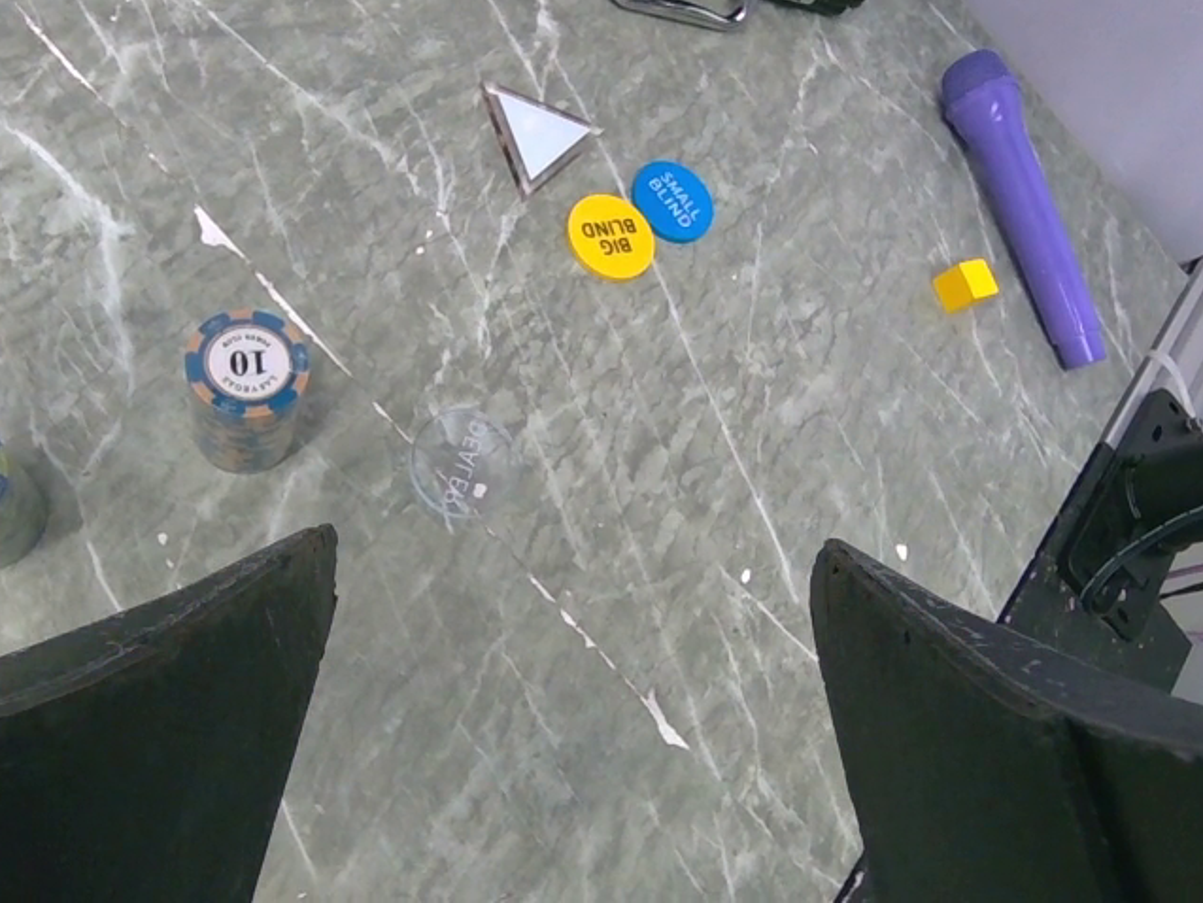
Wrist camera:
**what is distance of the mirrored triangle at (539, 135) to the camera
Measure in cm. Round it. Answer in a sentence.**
The depth of the mirrored triangle at (539, 135) is 43 centimetres.

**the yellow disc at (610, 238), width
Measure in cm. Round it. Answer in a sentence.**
A gripper closing on the yellow disc at (610, 238) needs an opening of about 5 centimetres.

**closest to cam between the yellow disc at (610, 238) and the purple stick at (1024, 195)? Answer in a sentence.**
In the depth comparison of the yellow disc at (610, 238) and the purple stick at (1024, 195), the closer one is the yellow disc.

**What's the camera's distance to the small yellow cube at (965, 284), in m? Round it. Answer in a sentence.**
The z-distance from the camera to the small yellow cube at (965, 284) is 0.52 metres.

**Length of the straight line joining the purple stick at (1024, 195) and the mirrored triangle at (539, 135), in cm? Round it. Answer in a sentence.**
The purple stick at (1024, 195) and the mirrored triangle at (539, 135) sit about 35 centimetres from each other.

